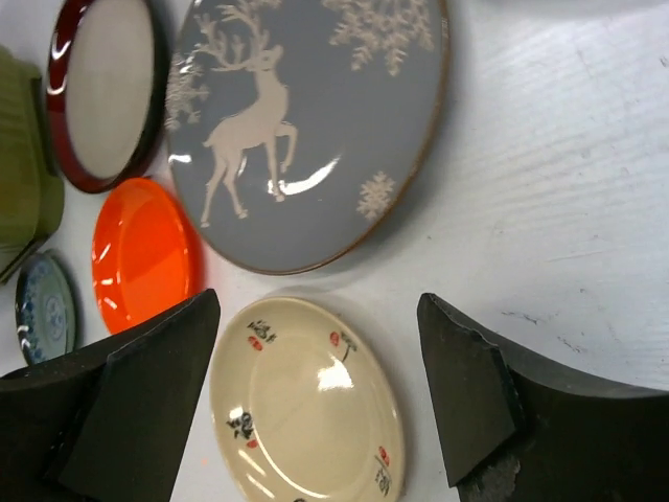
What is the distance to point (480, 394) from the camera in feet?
0.29

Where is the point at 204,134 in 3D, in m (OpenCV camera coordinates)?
(-0.096, -0.090, 0.299)

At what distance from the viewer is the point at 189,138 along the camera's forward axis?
0.992 ft

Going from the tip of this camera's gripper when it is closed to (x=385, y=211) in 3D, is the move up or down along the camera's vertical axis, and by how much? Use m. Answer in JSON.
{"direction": "up", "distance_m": 0.039}

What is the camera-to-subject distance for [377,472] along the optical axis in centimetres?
22.3

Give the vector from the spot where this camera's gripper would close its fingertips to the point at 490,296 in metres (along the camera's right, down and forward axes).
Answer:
(0.079, 0.002, 0.042)

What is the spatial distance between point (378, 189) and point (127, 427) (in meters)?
0.16

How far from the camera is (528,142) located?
0.588 feet

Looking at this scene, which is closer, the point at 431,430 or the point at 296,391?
the point at 431,430

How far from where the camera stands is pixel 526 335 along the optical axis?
18.2 cm

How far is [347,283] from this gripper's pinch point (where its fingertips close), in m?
0.09

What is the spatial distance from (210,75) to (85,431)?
276mm

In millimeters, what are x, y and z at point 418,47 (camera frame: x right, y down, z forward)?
(39, -99, 191)

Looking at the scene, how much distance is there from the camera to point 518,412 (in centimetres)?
7.0

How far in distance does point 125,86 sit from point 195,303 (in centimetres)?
33.3

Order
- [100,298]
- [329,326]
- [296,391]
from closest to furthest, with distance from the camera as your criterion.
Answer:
1. [329,326]
2. [296,391]
3. [100,298]

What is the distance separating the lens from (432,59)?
0.18 metres

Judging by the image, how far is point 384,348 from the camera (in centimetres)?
22.6

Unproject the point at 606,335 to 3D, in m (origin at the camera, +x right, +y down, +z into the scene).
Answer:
(0.110, 0.032, 0.164)

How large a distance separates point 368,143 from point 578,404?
0.18 metres

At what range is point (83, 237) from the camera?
436mm

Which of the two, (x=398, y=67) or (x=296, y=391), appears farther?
(x=296, y=391)

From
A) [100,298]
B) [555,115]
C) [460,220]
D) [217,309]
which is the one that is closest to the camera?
[217,309]

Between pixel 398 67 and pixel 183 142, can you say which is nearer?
pixel 398 67

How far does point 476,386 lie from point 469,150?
0.14 meters

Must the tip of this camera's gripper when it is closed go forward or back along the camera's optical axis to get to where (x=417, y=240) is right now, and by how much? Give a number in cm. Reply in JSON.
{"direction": "forward", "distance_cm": 6.3}

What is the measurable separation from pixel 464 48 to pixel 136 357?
192mm
